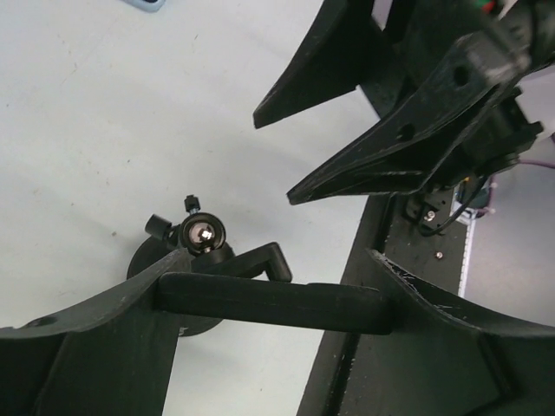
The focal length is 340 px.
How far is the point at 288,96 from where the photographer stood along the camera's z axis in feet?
0.708

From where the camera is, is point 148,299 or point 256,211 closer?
point 148,299

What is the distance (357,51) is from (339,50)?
0.57 inches

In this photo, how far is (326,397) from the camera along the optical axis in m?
0.352

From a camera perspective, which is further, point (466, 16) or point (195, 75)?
point (195, 75)

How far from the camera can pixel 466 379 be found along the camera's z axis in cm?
6.5

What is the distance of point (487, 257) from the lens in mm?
486

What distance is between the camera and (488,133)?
37.9 centimetres

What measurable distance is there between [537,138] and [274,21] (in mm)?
391

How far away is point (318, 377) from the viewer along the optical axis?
0.357 m

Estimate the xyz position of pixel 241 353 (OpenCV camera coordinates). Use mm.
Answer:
(-40, 145, 343)

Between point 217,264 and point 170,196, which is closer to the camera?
point 217,264

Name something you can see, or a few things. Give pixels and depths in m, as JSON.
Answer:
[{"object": "black phone", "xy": [269, 303], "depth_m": 0.102}]

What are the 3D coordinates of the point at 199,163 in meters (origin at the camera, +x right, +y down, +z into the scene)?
(-0.095, -0.056, 0.400)

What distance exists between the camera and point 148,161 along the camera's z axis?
38.1 centimetres

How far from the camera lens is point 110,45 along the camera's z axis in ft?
1.369

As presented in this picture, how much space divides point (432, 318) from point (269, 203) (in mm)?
336

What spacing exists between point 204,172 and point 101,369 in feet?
1.109
